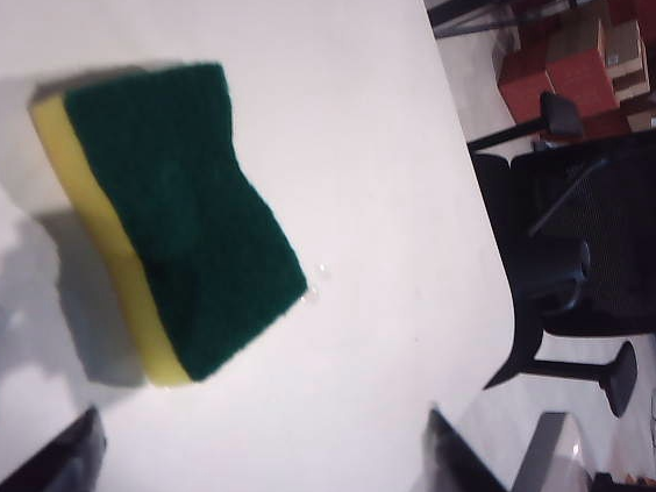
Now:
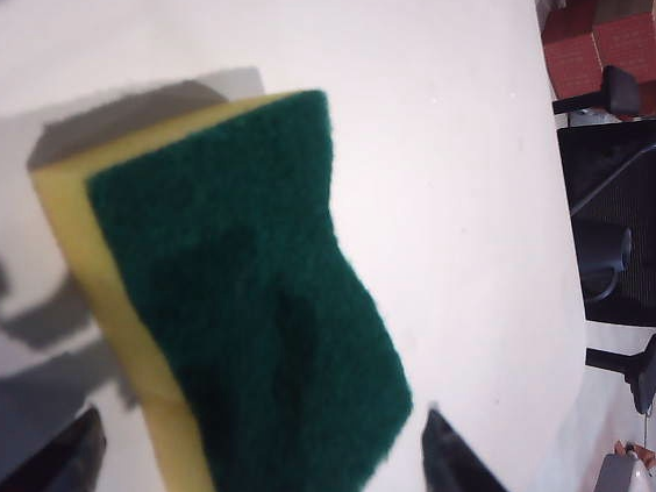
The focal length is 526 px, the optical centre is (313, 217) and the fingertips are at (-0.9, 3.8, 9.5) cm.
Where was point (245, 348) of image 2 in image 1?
[171, 214]
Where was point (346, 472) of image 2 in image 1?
[250, 312]
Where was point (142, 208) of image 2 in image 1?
[96, 114]
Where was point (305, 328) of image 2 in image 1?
[214, 211]
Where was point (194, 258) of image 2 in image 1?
[132, 150]
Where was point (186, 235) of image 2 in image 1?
[125, 138]
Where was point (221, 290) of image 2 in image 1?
[151, 175]
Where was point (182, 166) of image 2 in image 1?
[121, 97]
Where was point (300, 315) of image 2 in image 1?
[211, 206]
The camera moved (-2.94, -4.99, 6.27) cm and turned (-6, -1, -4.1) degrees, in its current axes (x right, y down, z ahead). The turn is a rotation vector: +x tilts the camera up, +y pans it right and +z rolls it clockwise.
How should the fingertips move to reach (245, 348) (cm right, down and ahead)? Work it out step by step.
Same point in image 1: (171, 214)
Lens distortion: small
Without the rotation = (171, 214) rotated by (6, 1, 4.1) degrees = (182, 149)
Parallax in y = 149 - 348 = -199 px
Pixels from centre = 149 - 217 = -68 px
Depth = (focal length * move down - pixels from centre * move ahead) / parallax = (526 * (-4.99) - (-68) * 6.27) / (-199) = (-2624.74 - (-426.36)) / (-199) = -2198.38 / (-199) = 11.0 cm
Right of the camera = (x - centre x) * depth / focal length = (245 - 313) * 11.0 / 526 = -1.4 cm
Down from the camera = (y - centre y) * depth / focal length = (348 - 217) * 11.0 / 526 = 2.7 cm
Offset = (right, down, depth) - fingertips = (-1.4, 2.7, 11.0) - (-0.9, 3.8, 9.5) = (-0.5, -1.1, 1.5) cm
Between the fingers? no
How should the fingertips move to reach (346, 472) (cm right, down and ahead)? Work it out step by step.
Same point in image 1: (250, 312)
Lens distortion: small
Without the rotation = (250, 312) rotated by (6, 1, 4.1) degrees = (255, 252)
Parallax in y = 252 - 472 = -220 px
Pixels from centre = 252 - 217 = 35 px
Depth = (focal length * move down - pixels from centre * move ahead) / parallax = (526 * (-4.99) - 35 * 6.27) / (-220) = (-2624.74 - 219.45) / (-220) = -2844.19 / (-220) = 12.9 cm
Right of the camera = (x - centre x) * depth / focal length = (346 - 313) * 12.9 / 526 = 0.8 cm
Down from the camera = (y - centre y) * depth / focal length = (472 - 217) * 12.9 / 526 = 6.3 cm
Offset = (right, down, depth) - fingertips = (0.8, 6.3, 12.9) - (-0.9, 3.8, 9.5) = (1.7, 2.5, 3.4) cm
Between the fingers? no
